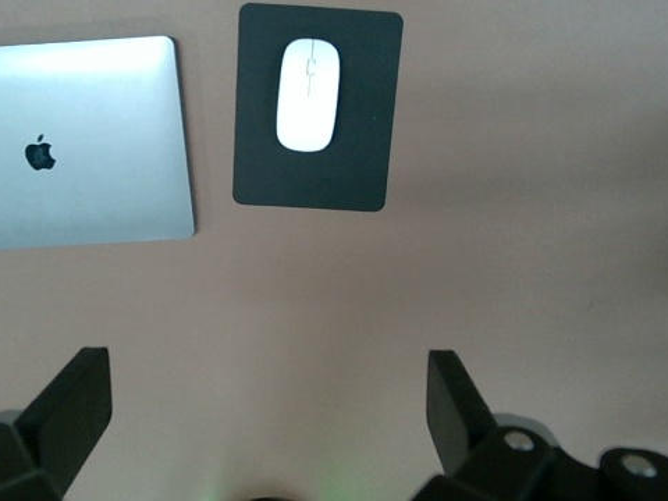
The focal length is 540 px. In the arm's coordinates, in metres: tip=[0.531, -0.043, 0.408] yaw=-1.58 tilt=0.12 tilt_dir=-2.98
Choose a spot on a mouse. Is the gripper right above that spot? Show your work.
Mouse: pixel (312, 61)
Where the gripper would land: (283, 150)
Gap right in the picture: about 0.031 m
Gap up in the picture: about 0.091 m
Picture right, in the arm's axes = (cos(yaw), sin(yaw)) = (cos(-1.58), sin(-1.58)) = (-0.009, -1.000)
Picture up, in the arm's axes = (-sin(yaw), cos(yaw)) = (1.000, -0.009)
Move = gap right * picture right + gap up * picture up = 0.031 * (-0.009, -1.000) + 0.091 * (1.000, -0.009) = (0.091, -0.032) m
Target = tip + move = (0.531, -0.043) + (0.091, -0.032) = (0.622, -0.075) m
Distance to move = sqrt(0.091^2 + (-0.032)^2) = 0.096 m
Lined up (within 0.02 m)? 0.096 >= 0.02, so no
